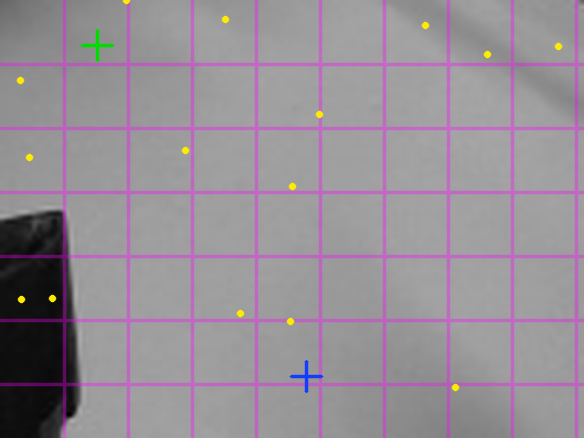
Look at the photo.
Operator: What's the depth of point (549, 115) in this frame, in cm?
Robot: In this image, the depth of point (549, 115) is roughly 19.0 cm.
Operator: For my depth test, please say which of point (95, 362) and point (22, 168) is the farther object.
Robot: Of point (95, 362) and point (22, 168), the camera is farther from point (22, 168).
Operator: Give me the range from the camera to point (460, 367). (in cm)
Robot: The camera is separated from point (460, 367) by 16.4 cm.
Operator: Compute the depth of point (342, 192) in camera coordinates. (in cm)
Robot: Point (342, 192) appears at a camera distance of 20.2 cm.
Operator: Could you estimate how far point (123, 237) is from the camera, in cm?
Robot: Measured from the camera, point (123, 237) is 22.4 cm away.
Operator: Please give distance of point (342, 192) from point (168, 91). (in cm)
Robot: The estimated distance from point (168, 91) to point (342, 192) is 7.5 cm.
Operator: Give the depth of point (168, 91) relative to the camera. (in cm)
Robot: Point (168, 91) appears at a camera distance of 25.3 cm.
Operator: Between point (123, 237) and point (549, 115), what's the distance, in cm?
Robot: Point (123, 237) and point (549, 115) are 10.7 cm apart.
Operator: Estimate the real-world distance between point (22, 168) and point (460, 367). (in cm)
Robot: The distance separating point (22, 168) and point (460, 367) is roughly 14.9 cm.
